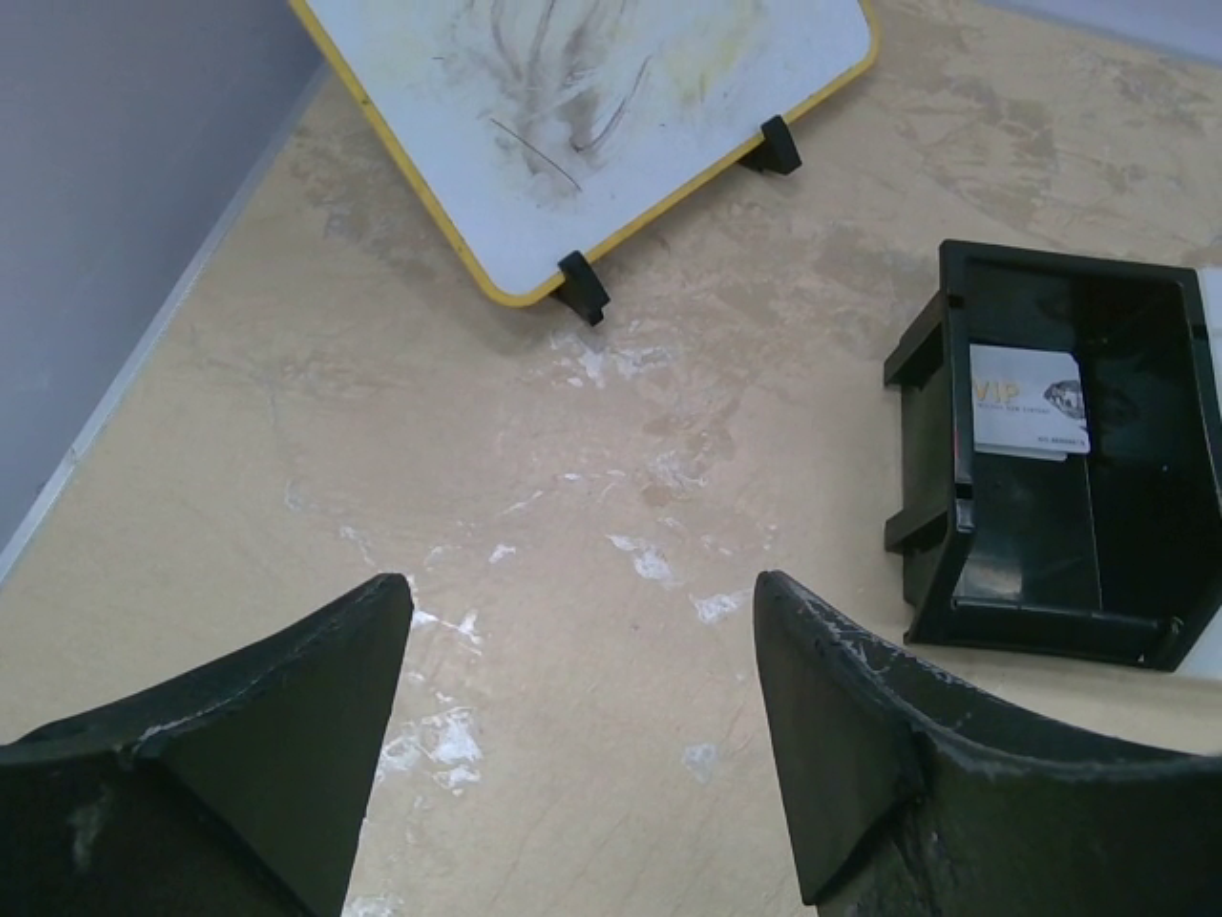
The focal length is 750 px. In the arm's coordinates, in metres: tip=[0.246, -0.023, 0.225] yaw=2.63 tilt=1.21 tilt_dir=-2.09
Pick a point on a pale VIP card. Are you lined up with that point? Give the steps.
Pale VIP card: at (1028, 402)
Spot straight below the gripper: (587, 686)
Error right in the image ~ 0.231 m
Error up in the image ~ 0.142 m
Image right, in the arm's axes = (cos(yaw), sin(yaw)) = (cos(2.63), sin(2.63)) = (-0.872, 0.490)
Image up, in the arm's axes = (-sin(yaw), cos(yaw)) = (-0.490, -0.872)
Move = error right * image right + error up * image up = 0.231 * (-0.872, 0.490) + 0.142 * (-0.490, -0.872) = (-0.271, -0.011) m
New position = tip + move = (0.246, -0.023) + (-0.271, -0.011) = (-0.025, -0.034) m
Distance to move = sqrt((-0.271)**2 + (-0.011)**2) = 0.271 m
Lined up (within 0.02 m)? 0.271 >= 0.02, so no
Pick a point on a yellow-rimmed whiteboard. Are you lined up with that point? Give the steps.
Yellow-rimmed whiteboard: at (592, 96)
Spot straight below the gripper: (587, 686)
Error right in the image ~ -0.002 m
Error up in the image ~ 0.285 m
Image right, in the arm's axes = (cos(yaw), sin(yaw)) = (cos(2.63), sin(2.63)) = (-0.872, 0.490)
Image up, in the arm's axes = (-sin(yaw), cos(yaw)) = (-0.490, -0.872)
Move = error right * image right + error up * image up = -0.002 * (-0.872, 0.490) + 0.285 * (-0.490, -0.872) = (-0.138, -0.249) m
New position = tip + move = (0.246, -0.023) + (-0.138, -0.249) = (0.108, -0.272) m
Distance to move = sqrt((-0.138)**2 + (-0.249)**2) = 0.285 m
Lined up (within 0.02 m)? 0.285 >= 0.02, so no
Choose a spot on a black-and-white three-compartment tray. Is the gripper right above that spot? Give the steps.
Black-and-white three-compartment tray: at (932, 501)
Spot straight below the gripper: (587, 686)
Error right in the image ~ 0.151 m
Error up in the image ~ 0.073 m
Image right, in the arm's axes = (cos(yaw), sin(yaw)) = (cos(2.63), sin(2.63)) = (-0.872, 0.490)
Image up, in the arm's axes = (-sin(yaw), cos(yaw)) = (-0.490, -0.872)
Move = error right * image right + error up * image up = 0.151 * (-0.872, 0.490) + 0.073 * (-0.490, -0.872) = (-0.167, 0.010) m
New position = tip + move = (0.246, -0.023) + (-0.167, 0.010) = (0.079, -0.013) m
Distance to move = sqrt((-0.167)**2 + 0.010**2) = 0.167 m
Lined up (within 0.02 m)? 0.167 >= 0.02, so no
